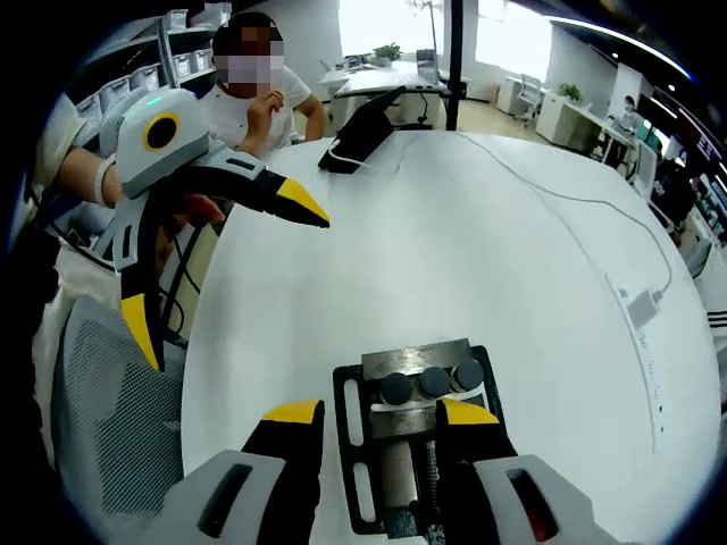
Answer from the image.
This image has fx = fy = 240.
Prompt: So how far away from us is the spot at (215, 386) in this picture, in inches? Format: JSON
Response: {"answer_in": 7.5}

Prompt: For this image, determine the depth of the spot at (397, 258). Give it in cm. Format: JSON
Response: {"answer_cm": 26.4}

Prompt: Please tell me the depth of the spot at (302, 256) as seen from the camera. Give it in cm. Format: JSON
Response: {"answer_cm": 27.4}

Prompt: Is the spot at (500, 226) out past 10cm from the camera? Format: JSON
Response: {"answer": true}

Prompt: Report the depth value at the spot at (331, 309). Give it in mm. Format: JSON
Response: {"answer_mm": 233}

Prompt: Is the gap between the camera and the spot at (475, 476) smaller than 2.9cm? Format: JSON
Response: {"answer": false}

